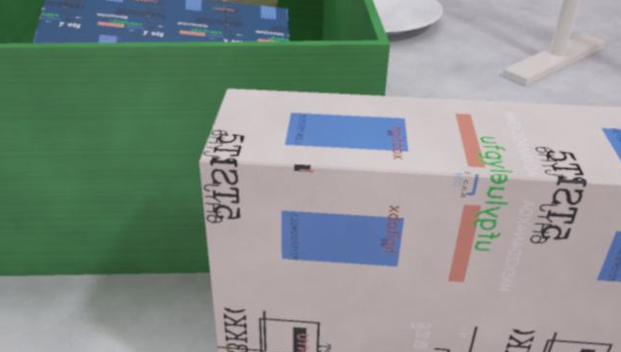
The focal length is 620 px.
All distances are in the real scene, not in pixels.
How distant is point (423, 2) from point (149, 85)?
58.0cm

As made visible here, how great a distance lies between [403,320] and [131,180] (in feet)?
0.639

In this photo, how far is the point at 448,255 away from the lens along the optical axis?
262 mm

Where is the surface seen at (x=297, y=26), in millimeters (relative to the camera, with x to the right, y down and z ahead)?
(-15, -179, 748)

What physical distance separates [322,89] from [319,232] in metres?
0.121

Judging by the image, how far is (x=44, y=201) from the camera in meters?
0.393

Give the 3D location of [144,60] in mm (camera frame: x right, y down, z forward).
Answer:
(-92, -64, 341)

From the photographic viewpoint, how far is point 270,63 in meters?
0.346

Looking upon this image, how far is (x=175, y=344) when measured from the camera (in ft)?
1.258

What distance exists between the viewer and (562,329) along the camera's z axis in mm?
283

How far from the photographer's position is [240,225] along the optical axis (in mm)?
261

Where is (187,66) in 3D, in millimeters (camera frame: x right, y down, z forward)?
(-69, -61, 344)

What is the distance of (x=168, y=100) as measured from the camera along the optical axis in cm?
35.6

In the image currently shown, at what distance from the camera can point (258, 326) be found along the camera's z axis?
29.7 cm

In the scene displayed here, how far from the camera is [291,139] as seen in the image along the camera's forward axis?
0.257m
